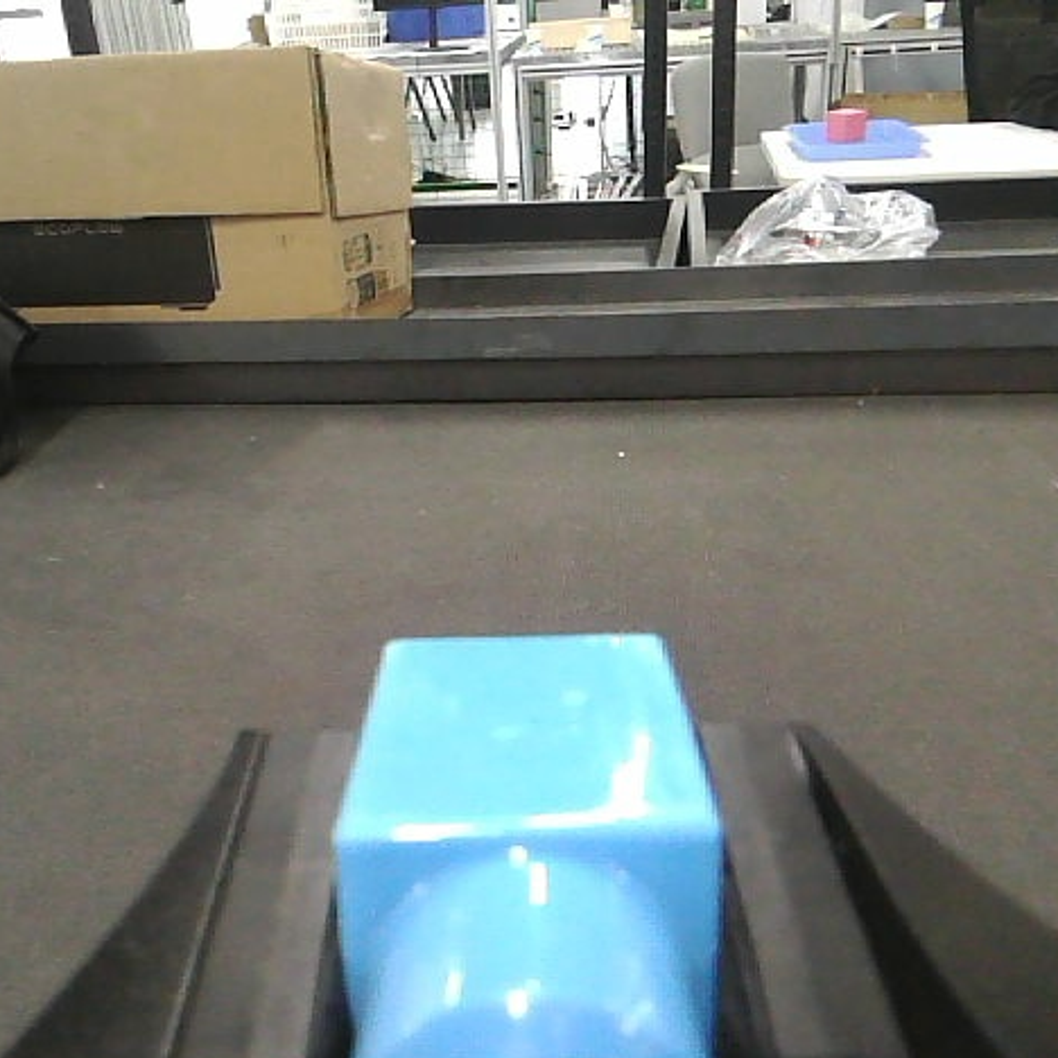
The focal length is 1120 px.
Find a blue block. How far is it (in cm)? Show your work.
Location: (530, 835)
Opposite edges: (337, 860), (720, 860)
Apparent size = 720 − 337 = 383 px
True size ≈ 2.9 cm
Distance = focal length × true size ÷ apparent size = 1120 × 2.9 ÷ 383 = 8.5 cm
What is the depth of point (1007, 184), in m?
1.686
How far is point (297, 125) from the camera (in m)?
0.904
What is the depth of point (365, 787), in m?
0.090
